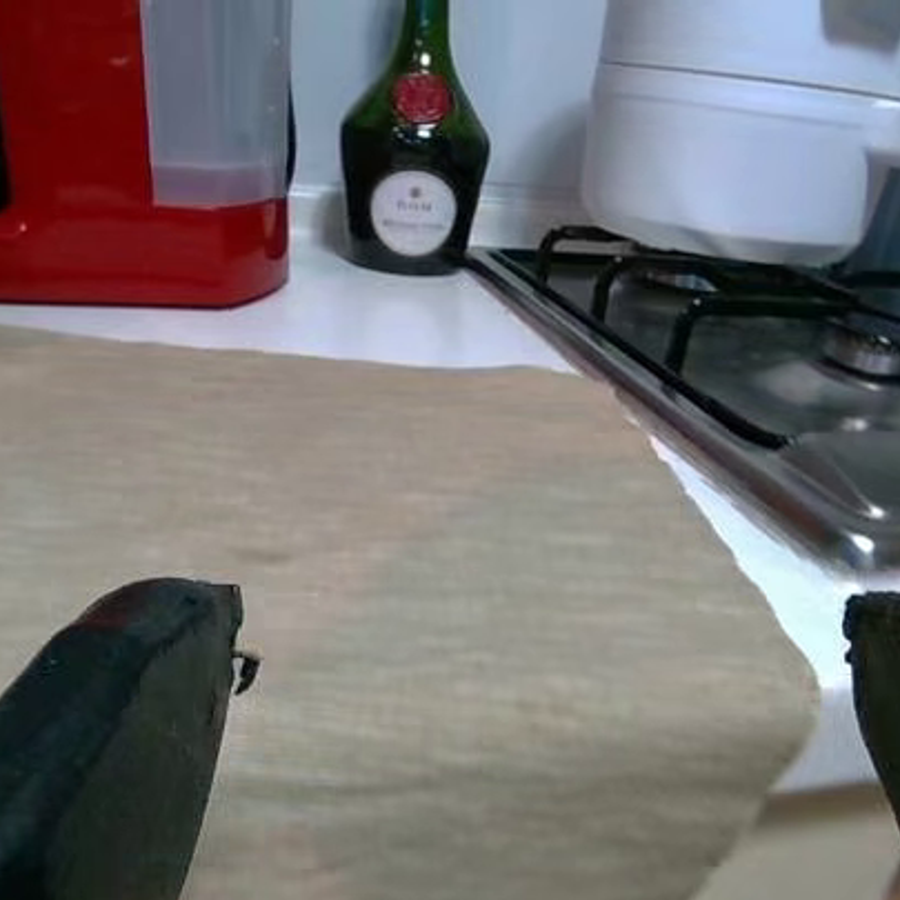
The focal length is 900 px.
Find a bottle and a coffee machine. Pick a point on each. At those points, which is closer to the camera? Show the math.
Bottle: at (412, 138), depth ≈ 58.2 cm
Coffee machine: at (134, 190), depth ≈ 45.0 cm
Compare the depths: 45.0 < 58.2
Answer: coffee machine
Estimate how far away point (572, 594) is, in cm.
24.9
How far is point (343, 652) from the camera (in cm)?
21.5
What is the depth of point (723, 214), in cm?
51.7
